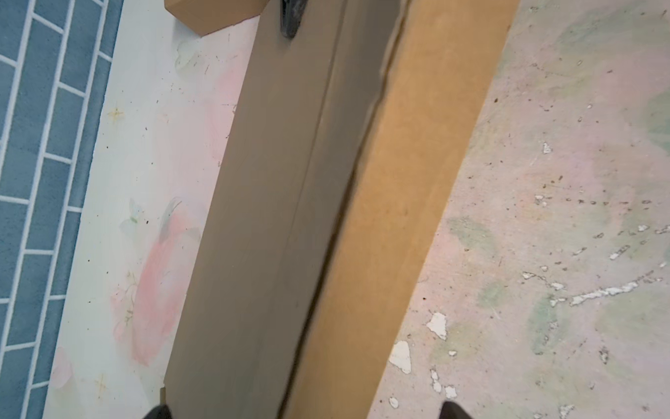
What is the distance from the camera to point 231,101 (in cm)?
35.1

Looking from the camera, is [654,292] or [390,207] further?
[654,292]

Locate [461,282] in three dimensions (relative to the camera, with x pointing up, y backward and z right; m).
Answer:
(-0.048, -0.240, 0.087)

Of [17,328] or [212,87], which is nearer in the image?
[212,87]

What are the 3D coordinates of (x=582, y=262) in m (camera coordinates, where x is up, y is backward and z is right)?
(-0.031, -0.217, 0.148)

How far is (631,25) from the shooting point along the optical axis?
227mm

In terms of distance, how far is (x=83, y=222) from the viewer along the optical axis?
0.435m

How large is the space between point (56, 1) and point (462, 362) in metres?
0.601

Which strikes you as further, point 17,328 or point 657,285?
point 17,328

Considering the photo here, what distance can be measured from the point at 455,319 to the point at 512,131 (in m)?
0.126

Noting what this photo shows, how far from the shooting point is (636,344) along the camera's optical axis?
0.202 m

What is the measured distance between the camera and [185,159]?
368 millimetres

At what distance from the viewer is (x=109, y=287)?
39.5 cm

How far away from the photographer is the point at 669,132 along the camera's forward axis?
21.2 centimetres

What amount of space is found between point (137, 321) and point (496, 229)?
38.1 centimetres

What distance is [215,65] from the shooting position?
0.369 meters

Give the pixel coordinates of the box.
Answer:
(334, 188)

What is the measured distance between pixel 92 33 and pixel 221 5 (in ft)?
0.874
